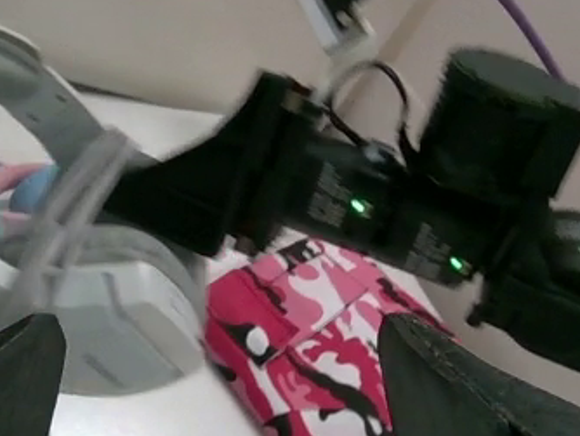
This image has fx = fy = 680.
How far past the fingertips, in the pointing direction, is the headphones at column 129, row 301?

The headphones at column 129, row 301: 7.8 cm.

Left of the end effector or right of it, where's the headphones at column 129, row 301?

Left, no doubt.

